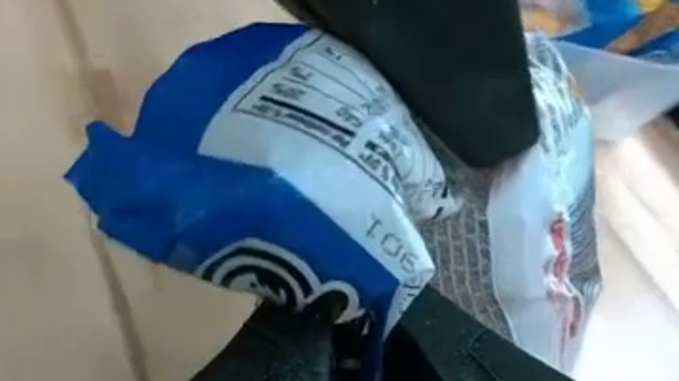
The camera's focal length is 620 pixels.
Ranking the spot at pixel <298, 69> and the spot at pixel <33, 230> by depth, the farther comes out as the spot at pixel <33, 230>.
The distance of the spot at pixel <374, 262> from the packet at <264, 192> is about 0.7 inches.
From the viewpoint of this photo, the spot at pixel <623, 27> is 10.5 inches away.
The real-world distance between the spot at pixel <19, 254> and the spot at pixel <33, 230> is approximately 0.3 inches.
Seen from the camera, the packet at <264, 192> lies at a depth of 3.0 inches.
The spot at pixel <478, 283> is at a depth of 4.5 inches.
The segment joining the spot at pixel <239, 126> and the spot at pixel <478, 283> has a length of 2.2 inches.
